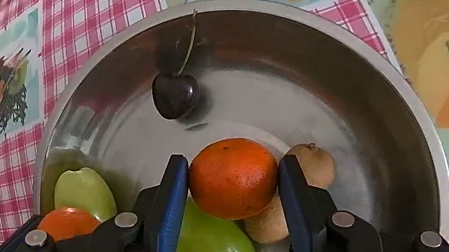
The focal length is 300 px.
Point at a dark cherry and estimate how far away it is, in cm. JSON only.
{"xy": [175, 93], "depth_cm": 16.2}
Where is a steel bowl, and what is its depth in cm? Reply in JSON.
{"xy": [281, 75], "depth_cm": 16.4}
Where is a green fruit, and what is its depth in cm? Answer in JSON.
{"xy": [82, 189], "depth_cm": 14.9}
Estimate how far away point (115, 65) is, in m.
0.170
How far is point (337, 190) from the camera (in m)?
0.143
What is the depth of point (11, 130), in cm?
21.7
